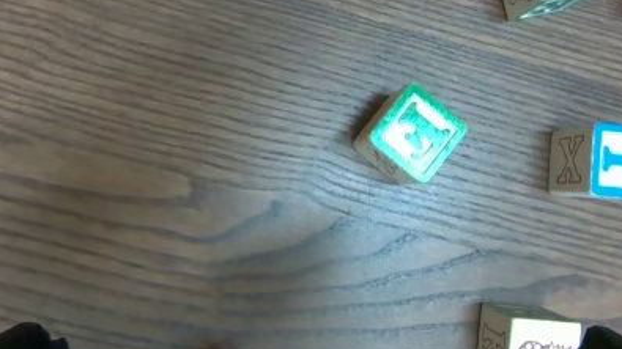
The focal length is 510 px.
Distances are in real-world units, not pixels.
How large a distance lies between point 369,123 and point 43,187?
5.55 inches

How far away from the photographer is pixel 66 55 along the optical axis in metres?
0.218

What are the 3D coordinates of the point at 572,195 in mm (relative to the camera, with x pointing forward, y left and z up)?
(223, -114, -9)

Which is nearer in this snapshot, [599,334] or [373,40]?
[599,334]

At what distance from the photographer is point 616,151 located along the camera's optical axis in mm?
212

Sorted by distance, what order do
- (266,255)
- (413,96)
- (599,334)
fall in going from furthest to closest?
1. (266,255)
2. (413,96)
3. (599,334)

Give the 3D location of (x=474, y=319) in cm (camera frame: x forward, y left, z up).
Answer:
(23.4, -7.5, -6.6)

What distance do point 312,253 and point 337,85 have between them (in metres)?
0.076

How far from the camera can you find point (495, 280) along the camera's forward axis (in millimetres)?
236

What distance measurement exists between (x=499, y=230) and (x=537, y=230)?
0.73 inches

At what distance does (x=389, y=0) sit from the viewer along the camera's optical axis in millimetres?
236

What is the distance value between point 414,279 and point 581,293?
0.266 feet

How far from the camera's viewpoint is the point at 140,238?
0.218 m

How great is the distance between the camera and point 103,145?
0.716 feet

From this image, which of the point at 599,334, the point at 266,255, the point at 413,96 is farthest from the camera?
the point at 266,255

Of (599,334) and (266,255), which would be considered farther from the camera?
(266,255)

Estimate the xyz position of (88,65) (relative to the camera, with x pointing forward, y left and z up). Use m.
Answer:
(0.219, 0.096, 0.047)

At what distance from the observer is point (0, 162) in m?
0.213

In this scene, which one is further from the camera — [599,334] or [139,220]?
[139,220]

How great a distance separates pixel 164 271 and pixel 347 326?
0.274 ft

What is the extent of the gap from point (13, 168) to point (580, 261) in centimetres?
25.8

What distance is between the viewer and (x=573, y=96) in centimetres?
24.4

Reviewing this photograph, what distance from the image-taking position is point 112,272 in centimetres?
21.6
